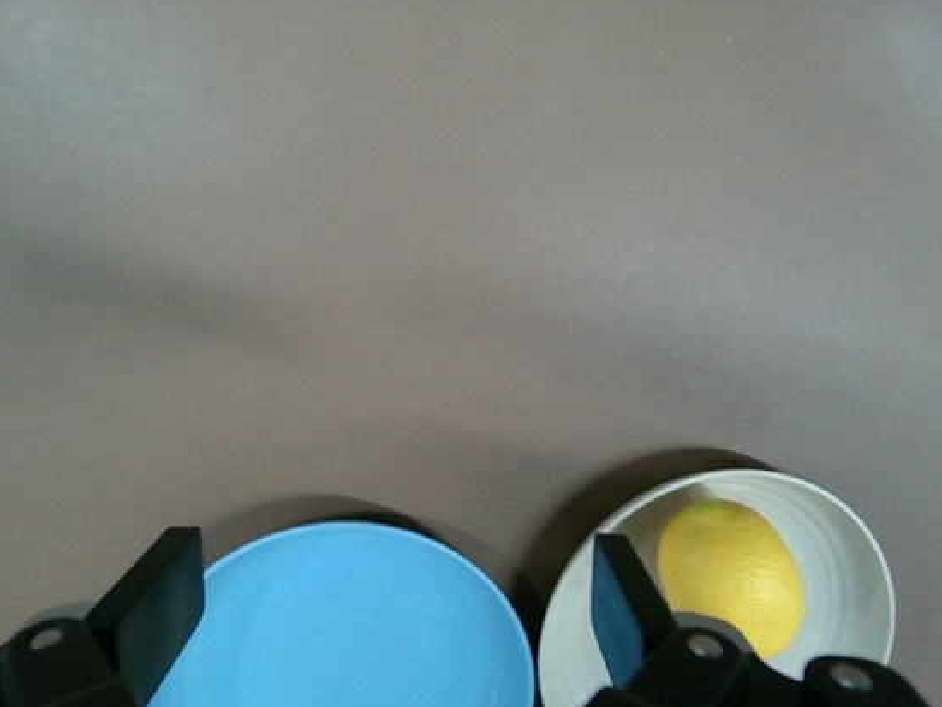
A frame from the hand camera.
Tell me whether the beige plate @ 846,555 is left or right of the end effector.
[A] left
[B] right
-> [B]
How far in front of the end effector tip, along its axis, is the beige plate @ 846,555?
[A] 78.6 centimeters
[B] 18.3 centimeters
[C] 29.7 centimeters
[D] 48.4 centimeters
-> [B]
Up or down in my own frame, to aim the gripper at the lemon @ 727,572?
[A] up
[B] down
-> [B]
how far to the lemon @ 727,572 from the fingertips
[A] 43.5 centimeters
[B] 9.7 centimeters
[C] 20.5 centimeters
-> [C]
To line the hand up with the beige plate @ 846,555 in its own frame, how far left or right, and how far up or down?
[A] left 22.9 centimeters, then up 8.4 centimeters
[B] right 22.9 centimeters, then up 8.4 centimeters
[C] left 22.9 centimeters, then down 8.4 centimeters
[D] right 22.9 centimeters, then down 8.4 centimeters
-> [D]
